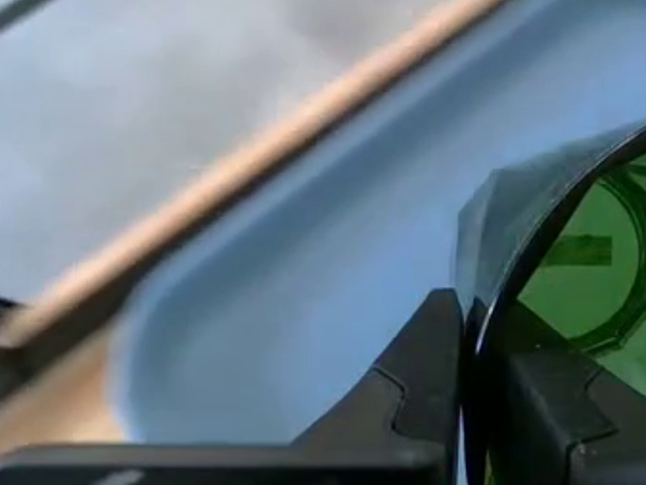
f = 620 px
The distance between the lens and pixel (x=204, y=112) is 1.46 metres.
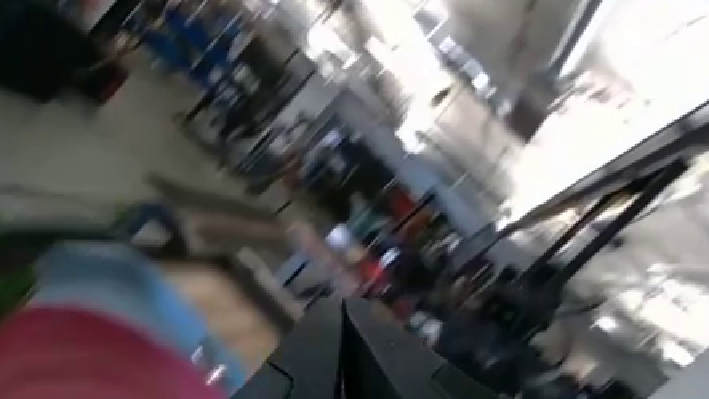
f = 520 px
The distance between the lens and pixel (x=677, y=36) is 2.70 metres.
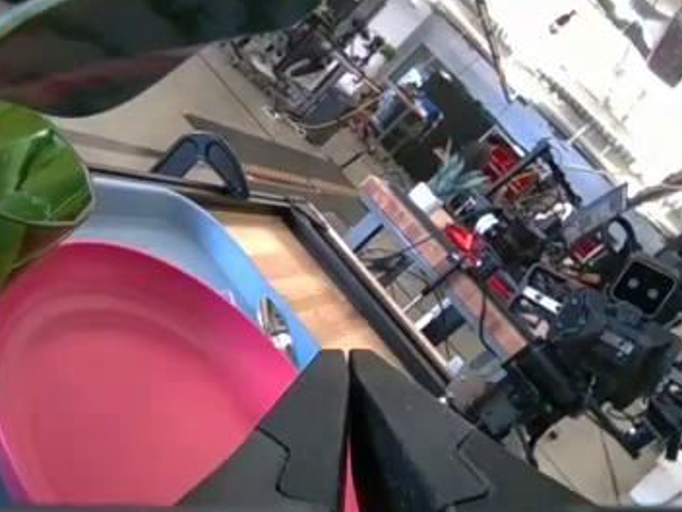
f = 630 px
The distance between the lens and pixel (x=365, y=10) is 5.18 metres.
